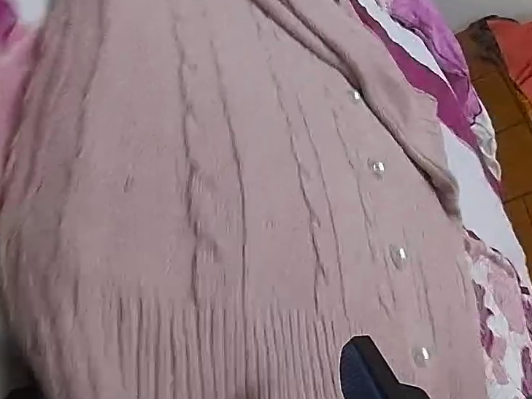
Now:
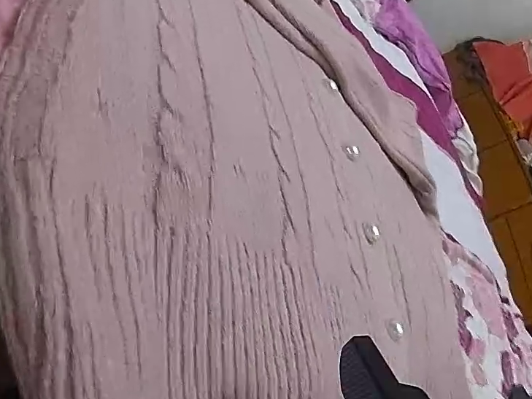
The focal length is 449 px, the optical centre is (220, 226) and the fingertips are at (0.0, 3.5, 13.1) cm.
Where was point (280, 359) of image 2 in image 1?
out of view
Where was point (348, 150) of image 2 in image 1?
[374, 167]
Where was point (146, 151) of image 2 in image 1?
[177, 229]
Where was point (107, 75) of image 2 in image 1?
[129, 143]
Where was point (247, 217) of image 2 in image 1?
[279, 275]
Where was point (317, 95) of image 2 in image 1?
[341, 111]
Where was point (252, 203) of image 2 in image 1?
[284, 257]
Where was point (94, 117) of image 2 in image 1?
[119, 200]
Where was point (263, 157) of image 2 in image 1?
[293, 200]
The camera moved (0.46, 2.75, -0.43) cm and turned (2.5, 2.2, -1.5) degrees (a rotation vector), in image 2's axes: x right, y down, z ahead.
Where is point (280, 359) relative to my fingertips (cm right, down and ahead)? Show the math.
In image 1: out of view, so can't triangulate
Depth ≈ 15.0 cm
Right of the camera ≈ 2.1 cm
Down from the camera ≈ 4.6 cm
From the fingertips = (right, down, depth) - fingertips = (2.1, 4.6, 15.0) - (0.0, 3.5, 13.1) = (2.1, 1.1, 1.9) cm
If I closed now, would that point be between the fingertips? no
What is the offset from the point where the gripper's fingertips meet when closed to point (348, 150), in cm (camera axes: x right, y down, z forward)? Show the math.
In image 1: (374, 167)
Lens distortion: small
Corrected for the turn = (374, 167) rotated by (-2.5, -2.2, 1.5) degrees = (356, 191)
Parallax in y = 191 - 150 = 41 px
Pixels from centre = 191 - 226 = -35 px
Depth = (focal length × move down - pixels from centre × move ahead) / parallax = (449 × 2.75 - (-35) × (-0.43)) / 41 = (1234.75 - 15.05) / 41 = 1219.7 / 41 = 29.7 cm
Right of the camera ≈ 8.8 cm
Down from the camera ≈ -5.3 cm
From the fingertips = (right, down, depth) - fingertips = (8.8, -5.3, 29.7) - (0.0, 3.5, 13.1) = (8.8, -8.8, 16.6) cm
If I closed now, would that point be between the fingertips? no
